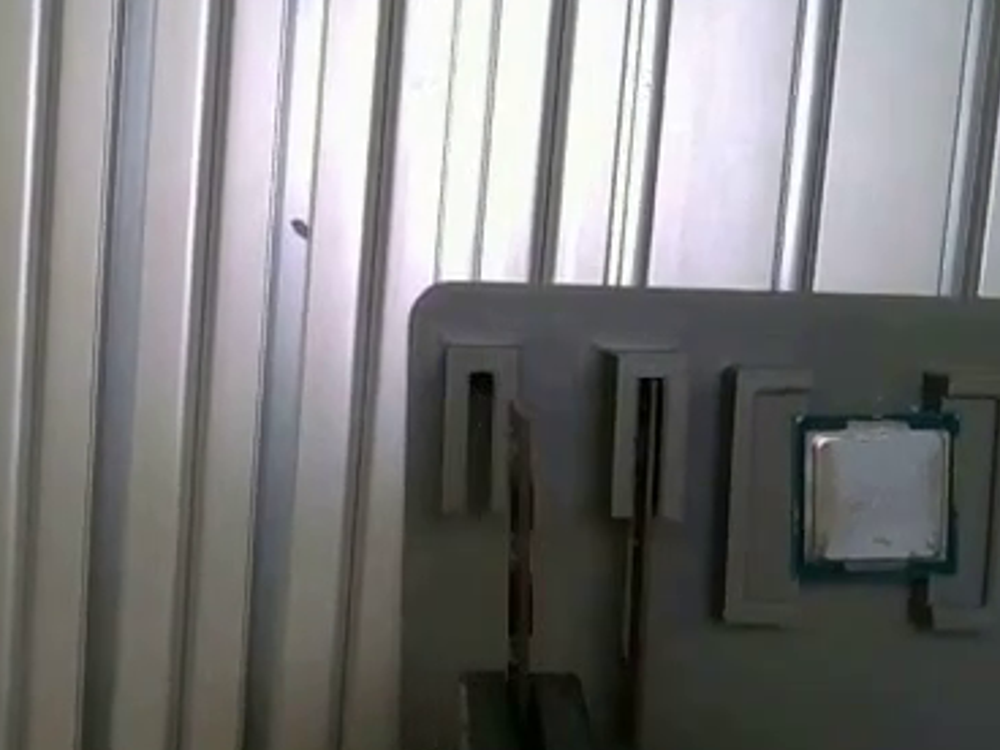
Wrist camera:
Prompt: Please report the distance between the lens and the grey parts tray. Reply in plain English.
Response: Its depth is about 10.0in.

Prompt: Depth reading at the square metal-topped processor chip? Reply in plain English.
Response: Roughly 9.4in.

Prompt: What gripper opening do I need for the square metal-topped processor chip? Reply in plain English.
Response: It's about 1.4in across.

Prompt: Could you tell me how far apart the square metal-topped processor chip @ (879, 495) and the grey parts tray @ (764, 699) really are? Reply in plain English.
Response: I get 2.2in.

